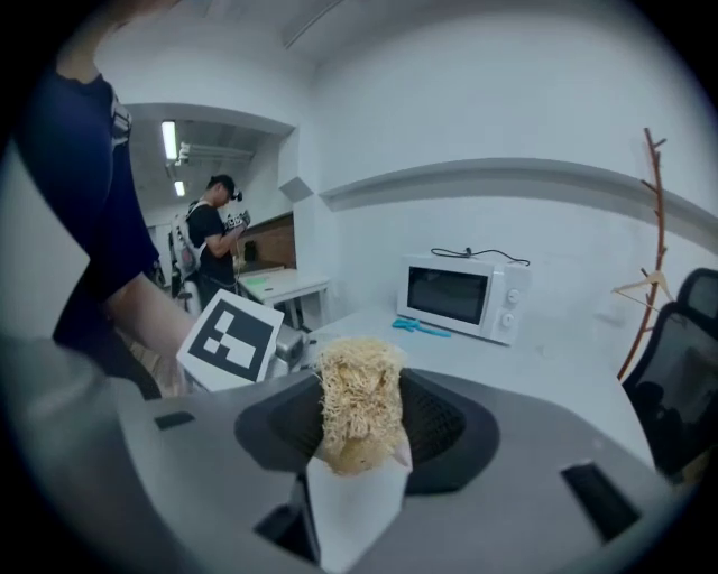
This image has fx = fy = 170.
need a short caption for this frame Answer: Gripper holding a fibrous tan block
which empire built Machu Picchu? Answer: the Inca Empire
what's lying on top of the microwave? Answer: a black cable
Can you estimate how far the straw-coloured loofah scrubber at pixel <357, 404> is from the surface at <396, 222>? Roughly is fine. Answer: 1133 mm.
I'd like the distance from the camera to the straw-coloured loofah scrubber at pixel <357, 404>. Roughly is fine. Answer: 92 mm.
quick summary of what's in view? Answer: A gripper holds a tan, fibrous block in a white room with a microwave on a table, one person close by on the left and another in a cap further back.
